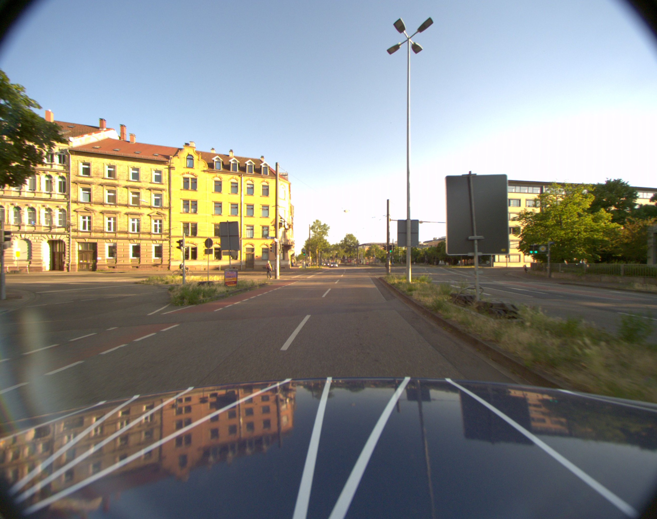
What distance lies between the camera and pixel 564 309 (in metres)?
8.06

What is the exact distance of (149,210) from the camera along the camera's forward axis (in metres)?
32.5

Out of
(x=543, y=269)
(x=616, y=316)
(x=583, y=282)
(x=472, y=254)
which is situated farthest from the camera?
(x=543, y=269)

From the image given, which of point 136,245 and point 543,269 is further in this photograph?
point 136,245

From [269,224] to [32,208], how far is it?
28.8 meters

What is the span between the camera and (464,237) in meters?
5.66

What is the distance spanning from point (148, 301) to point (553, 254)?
3346 cm

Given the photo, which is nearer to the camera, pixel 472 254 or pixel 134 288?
pixel 472 254

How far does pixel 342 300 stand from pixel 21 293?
58.6 feet

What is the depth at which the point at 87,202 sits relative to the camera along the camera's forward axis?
3052 centimetres

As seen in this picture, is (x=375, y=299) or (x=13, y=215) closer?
(x=375, y=299)

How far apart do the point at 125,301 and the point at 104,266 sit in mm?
29170

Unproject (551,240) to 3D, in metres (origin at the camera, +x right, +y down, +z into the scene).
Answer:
(24.06, -2.30, 25.09)

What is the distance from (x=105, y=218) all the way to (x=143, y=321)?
35.1 meters

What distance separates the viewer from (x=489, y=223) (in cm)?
564

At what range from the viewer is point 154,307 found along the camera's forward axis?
9244 millimetres

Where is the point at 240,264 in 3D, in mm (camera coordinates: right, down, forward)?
(-14015, 357, 36328)

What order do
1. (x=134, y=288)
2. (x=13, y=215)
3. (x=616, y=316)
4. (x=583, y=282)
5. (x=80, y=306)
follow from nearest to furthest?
(x=616, y=316)
(x=80, y=306)
(x=134, y=288)
(x=583, y=282)
(x=13, y=215)

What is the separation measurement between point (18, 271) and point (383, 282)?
138ft

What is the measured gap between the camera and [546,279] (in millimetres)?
21747

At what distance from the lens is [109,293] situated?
13.3 metres

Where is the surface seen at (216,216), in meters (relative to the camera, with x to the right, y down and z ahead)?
(-17.26, -7.01, 35.13)

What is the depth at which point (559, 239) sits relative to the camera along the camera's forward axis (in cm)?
2220
